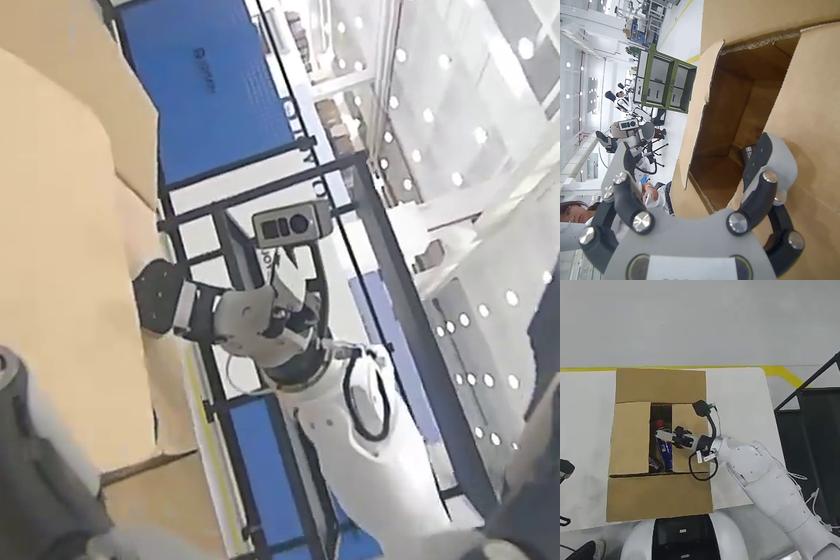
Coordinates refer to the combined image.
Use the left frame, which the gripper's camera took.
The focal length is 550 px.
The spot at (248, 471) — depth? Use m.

~3.291 meters.

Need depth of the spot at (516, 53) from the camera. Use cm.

~528.1 centimeters.

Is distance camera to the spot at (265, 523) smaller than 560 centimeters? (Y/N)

Y.

